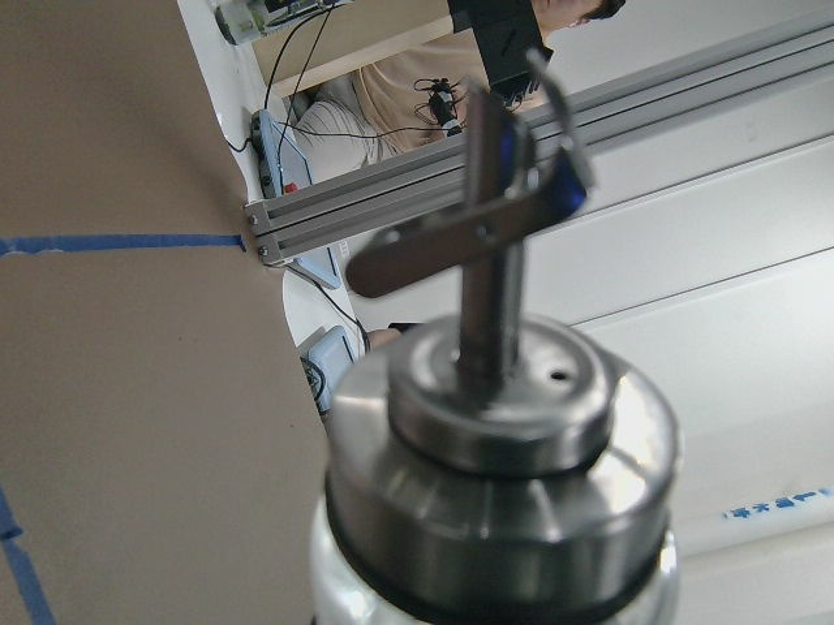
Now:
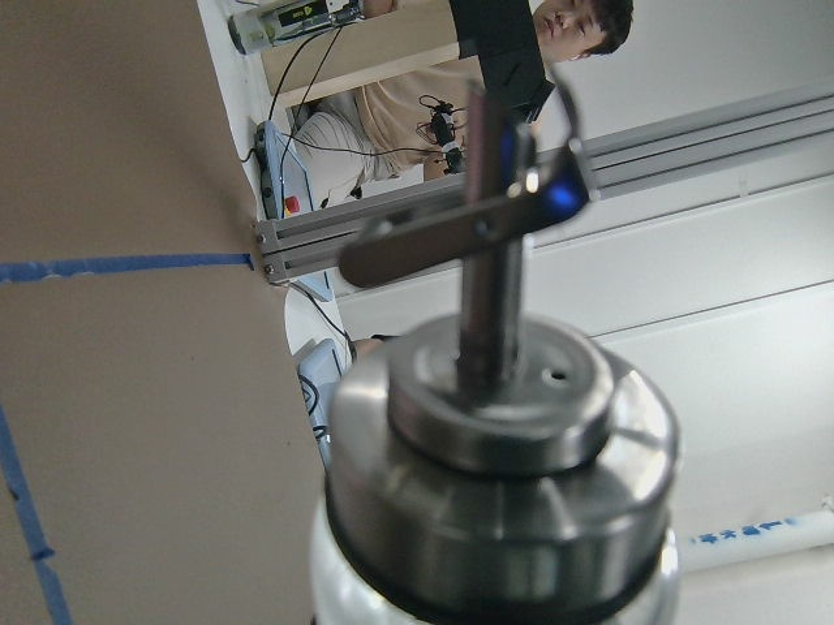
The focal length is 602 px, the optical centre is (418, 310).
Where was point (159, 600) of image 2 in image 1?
[150, 584]
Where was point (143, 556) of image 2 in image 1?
[131, 539]
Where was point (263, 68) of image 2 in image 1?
[255, 58]
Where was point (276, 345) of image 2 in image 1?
[275, 328]
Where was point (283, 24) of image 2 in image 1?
[270, 9]
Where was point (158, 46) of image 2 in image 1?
[129, 24]
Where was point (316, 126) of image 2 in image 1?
[315, 115]
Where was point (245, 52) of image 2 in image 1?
[235, 42]
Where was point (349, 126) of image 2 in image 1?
[349, 113]
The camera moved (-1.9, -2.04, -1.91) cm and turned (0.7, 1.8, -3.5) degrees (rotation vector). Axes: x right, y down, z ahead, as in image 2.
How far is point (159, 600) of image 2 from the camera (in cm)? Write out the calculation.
In image 1: (150, 584)
Lens distortion: small
With the camera's turn undone = (150, 584) rotated by (-0.7, -1.8, 3.5) degrees = (109, 579)
Shift in x = 109 - 159 = -50 px
Pixels from centre = 109 - 418 = -309 px
Depth = (focal length · move right - pixels from centre · move ahead) / shift = (602 · (-1.9) - (-309) · (-1.91)) / (-50) = (-1143.8 - 590.19) / (-50) = -1733.99 / (-50) = 34.7 cm
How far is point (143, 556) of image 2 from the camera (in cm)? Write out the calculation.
In image 1: (131, 539)
Lens distortion: small
With the camera's turn undone = (131, 539) rotated by (-0.7, -1.8, 3.5) degrees = (92, 532)
Shift in x = 92 - 143 = -51 px
Pixels from centre = 92 - 418 = -326 px
Depth = (focal length · move right - pixels from centre · move ahead) / shift = (602 · (-1.9) - (-326) · (-1.91)) / (-51) = (-1143.8 - 622.66) / (-51) = -1766.46 / (-51) = 34.6 cm
